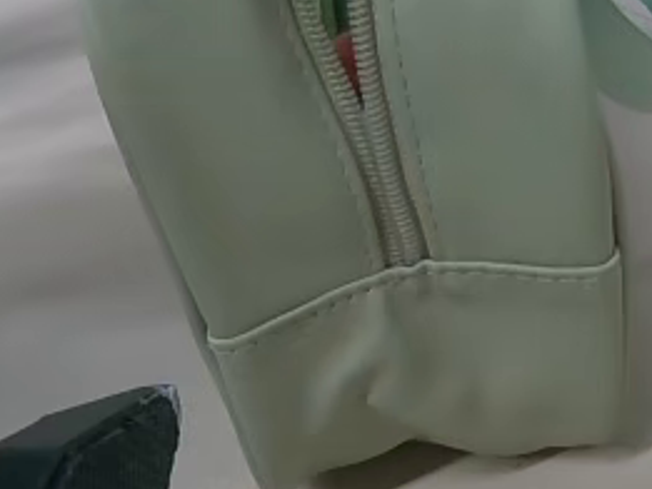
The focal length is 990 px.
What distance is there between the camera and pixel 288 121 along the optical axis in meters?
0.20

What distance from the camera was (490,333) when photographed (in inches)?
8.30

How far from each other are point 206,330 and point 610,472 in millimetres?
97

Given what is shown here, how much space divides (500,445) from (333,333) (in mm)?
49

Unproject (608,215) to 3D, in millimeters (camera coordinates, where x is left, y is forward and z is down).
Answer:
(-59, 202, -6)

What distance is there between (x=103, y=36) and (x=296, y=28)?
3.6 cm

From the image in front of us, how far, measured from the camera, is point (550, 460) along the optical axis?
227 mm

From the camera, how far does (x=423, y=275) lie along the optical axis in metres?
0.21

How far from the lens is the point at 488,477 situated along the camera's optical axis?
0.23 meters

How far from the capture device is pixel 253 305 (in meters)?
0.21

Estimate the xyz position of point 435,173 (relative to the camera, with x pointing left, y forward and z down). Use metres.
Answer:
(-0.022, 0.199, -0.014)

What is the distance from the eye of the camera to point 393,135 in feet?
0.65

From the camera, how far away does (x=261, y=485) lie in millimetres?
225

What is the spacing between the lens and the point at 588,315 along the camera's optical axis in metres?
0.21

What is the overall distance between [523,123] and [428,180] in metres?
0.02

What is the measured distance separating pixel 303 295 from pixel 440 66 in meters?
0.06

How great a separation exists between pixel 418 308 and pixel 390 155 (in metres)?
0.03

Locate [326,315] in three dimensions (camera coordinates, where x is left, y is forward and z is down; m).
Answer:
(0.000, 0.212, 0.015)
